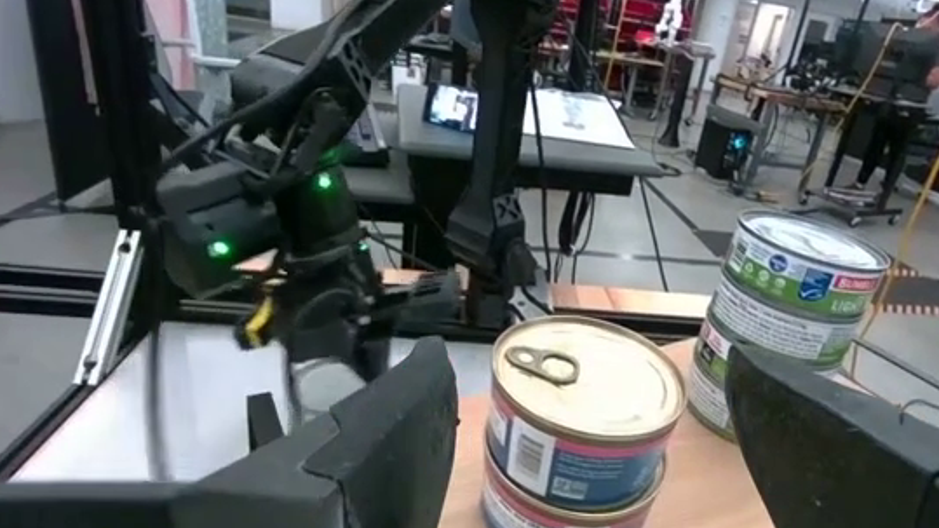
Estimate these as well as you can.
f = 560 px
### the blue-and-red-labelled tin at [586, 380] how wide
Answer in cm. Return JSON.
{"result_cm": 7.4}

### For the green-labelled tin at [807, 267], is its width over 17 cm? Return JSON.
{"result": false}

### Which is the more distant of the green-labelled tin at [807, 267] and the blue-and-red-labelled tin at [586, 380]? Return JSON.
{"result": "green-labelled tin"}

